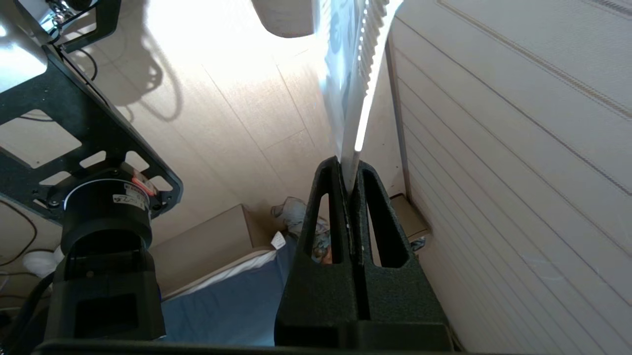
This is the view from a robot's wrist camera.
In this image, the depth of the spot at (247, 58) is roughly 1.00 m.
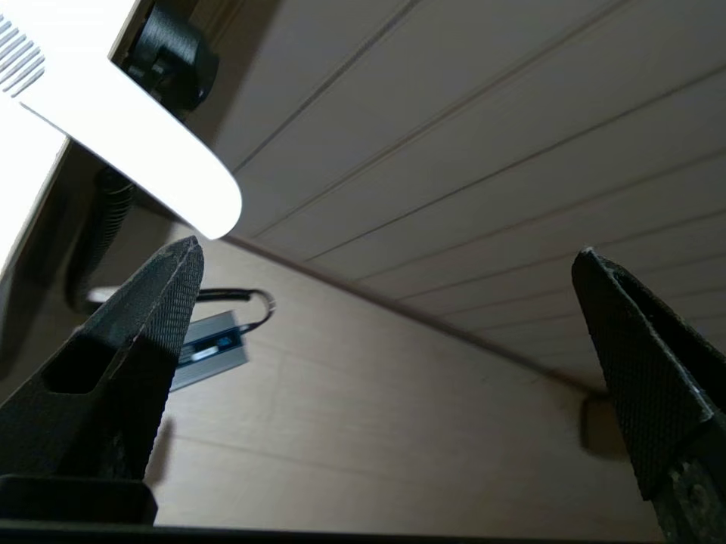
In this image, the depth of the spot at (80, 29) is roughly 0.14 m.
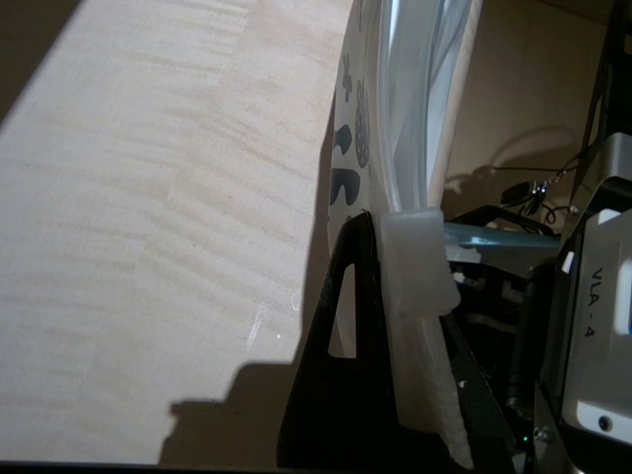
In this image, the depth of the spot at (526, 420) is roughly 0.39 m.
